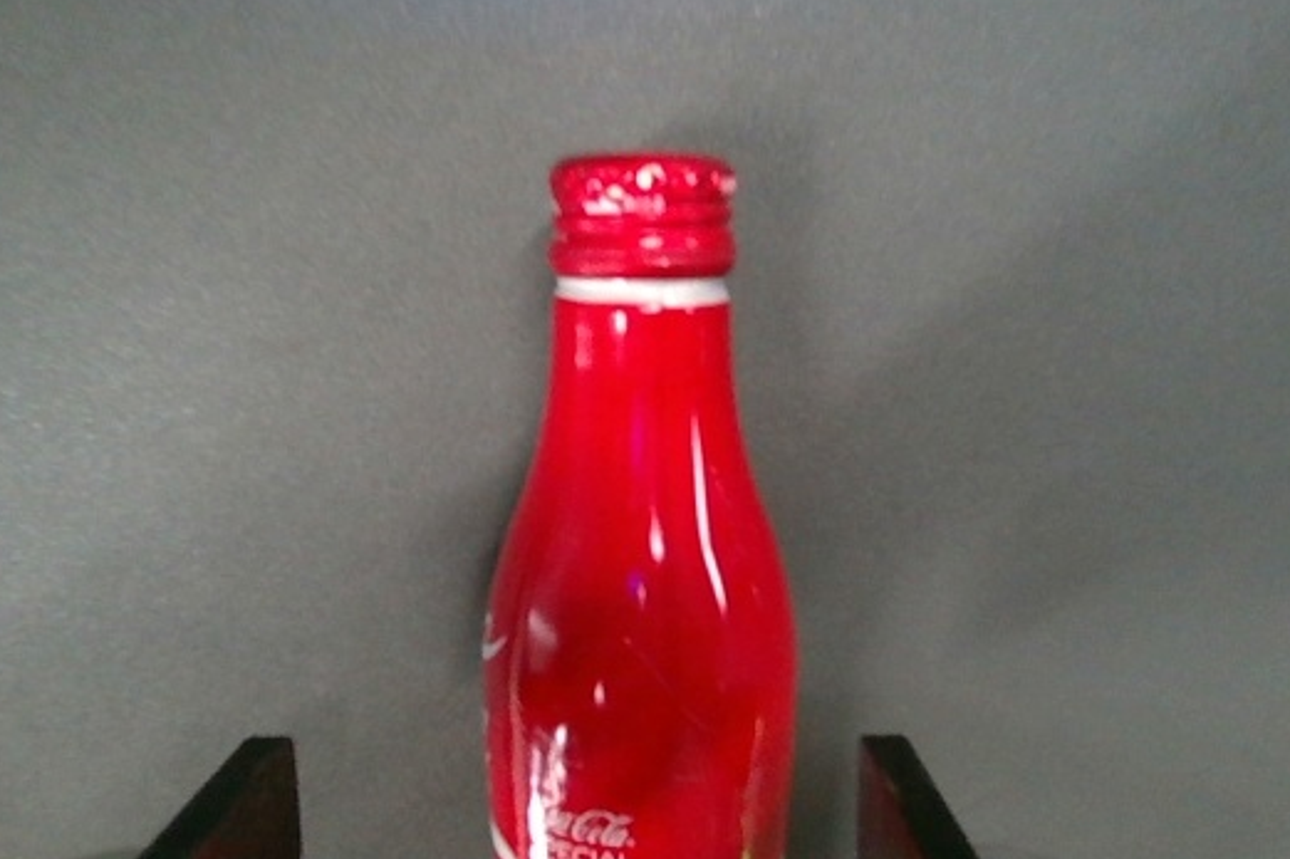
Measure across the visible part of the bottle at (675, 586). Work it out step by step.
Physical size ≈ 4.8 cm
Opposite edges: (493, 586), (786, 586)
Size in pixels = 786 - 493 = 293 px
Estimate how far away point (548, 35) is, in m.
0.157
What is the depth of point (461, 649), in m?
0.178
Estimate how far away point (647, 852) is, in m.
0.141
